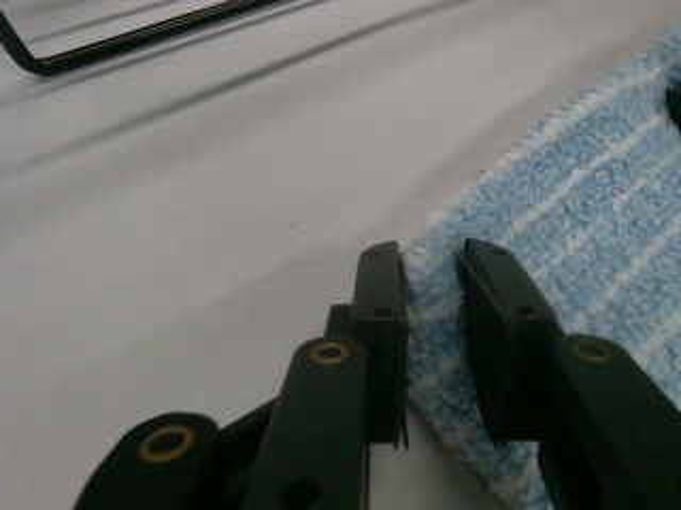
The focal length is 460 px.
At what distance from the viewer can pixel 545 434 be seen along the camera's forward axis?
67 millimetres

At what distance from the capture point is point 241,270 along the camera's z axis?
0.375 ft

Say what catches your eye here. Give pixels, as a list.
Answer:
- wire rack (124, 37)

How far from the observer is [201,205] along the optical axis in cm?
12.1

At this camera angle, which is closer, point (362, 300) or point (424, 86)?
point (362, 300)

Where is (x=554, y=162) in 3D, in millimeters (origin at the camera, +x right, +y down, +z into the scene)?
(52, -22, 107)

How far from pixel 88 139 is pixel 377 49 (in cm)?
9.0

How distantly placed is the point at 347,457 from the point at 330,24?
14.3 cm

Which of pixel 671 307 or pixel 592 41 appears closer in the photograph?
pixel 671 307

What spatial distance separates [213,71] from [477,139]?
8.2 cm

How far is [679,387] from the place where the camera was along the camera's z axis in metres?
0.085

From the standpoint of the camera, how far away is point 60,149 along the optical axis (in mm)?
123

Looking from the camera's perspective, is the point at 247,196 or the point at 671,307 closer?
the point at 671,307

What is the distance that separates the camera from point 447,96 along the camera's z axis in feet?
0.479

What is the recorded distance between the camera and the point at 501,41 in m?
0.160

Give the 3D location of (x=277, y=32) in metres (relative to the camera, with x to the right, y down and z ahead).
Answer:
(-0.020, -0.071, 0.149)

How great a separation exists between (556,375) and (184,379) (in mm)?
76

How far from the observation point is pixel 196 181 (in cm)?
12.3
